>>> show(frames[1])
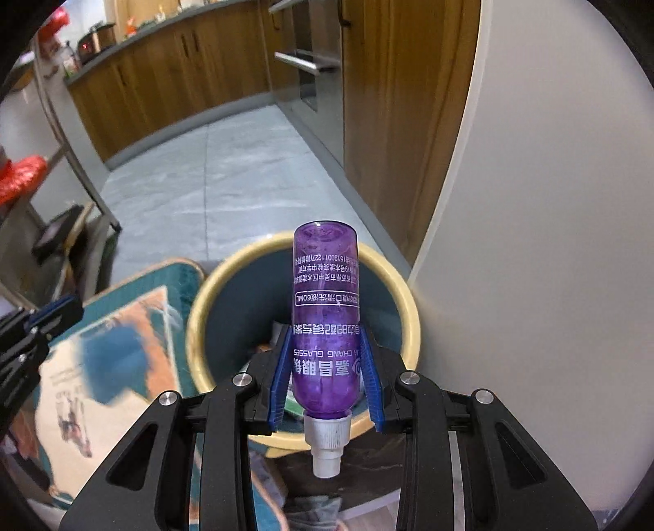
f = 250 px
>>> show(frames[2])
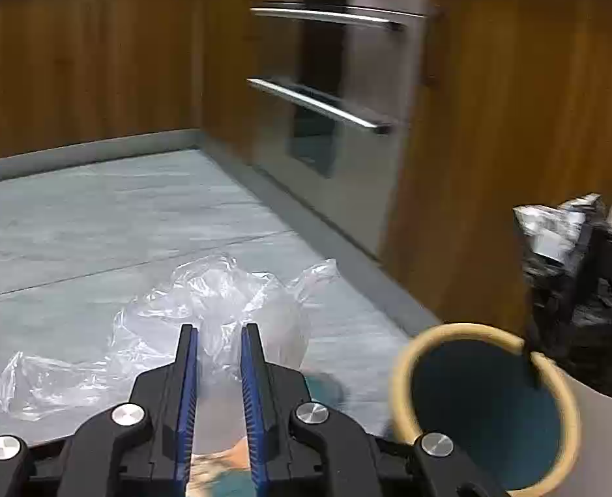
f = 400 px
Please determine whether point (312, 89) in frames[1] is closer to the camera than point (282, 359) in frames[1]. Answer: Nope
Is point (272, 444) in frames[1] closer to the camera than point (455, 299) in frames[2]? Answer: Yep
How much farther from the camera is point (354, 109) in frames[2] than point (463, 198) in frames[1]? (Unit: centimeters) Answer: 68.9cm
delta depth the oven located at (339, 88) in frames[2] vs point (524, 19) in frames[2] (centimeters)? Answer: 38.9cm
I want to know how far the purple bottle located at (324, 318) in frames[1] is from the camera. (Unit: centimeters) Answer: 10.4cm
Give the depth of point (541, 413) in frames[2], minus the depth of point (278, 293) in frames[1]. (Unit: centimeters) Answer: 5.8cm
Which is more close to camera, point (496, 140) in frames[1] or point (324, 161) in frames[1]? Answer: Point (496, 140) in frames[1]
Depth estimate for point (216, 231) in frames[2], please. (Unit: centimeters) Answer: 111.6cm
